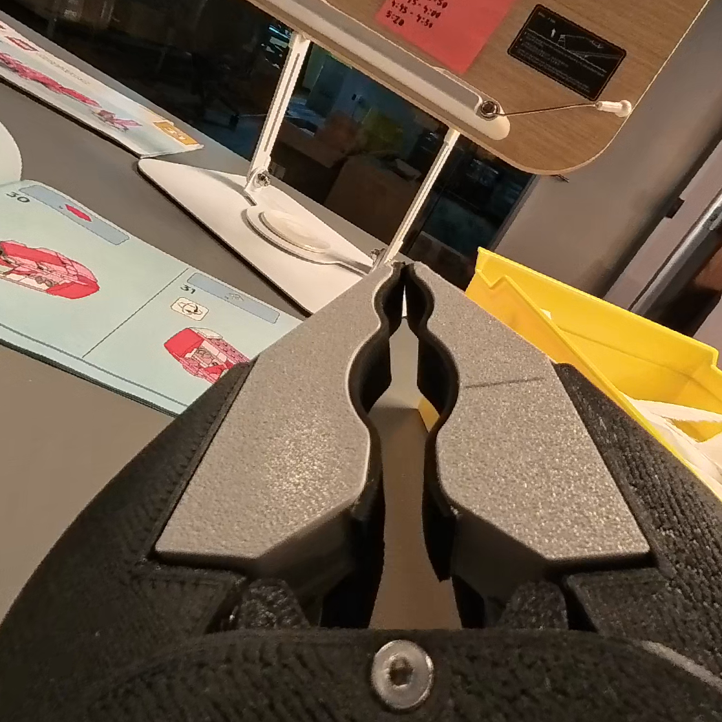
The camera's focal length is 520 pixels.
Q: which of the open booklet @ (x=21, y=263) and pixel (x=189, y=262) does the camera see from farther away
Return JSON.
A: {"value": "pixel (x=189, y=262)"}
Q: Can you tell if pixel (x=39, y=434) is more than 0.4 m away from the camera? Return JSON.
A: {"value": false}
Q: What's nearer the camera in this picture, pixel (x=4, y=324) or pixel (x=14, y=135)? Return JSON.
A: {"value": "pixel (x=4, y=324)"}
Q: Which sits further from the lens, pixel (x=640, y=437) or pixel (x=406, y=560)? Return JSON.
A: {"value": "pixel (x=406, y=560)"}
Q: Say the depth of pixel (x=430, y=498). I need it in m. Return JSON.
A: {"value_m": 0.237}
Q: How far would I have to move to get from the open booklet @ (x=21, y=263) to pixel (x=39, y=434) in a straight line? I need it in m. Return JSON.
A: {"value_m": 0.102}
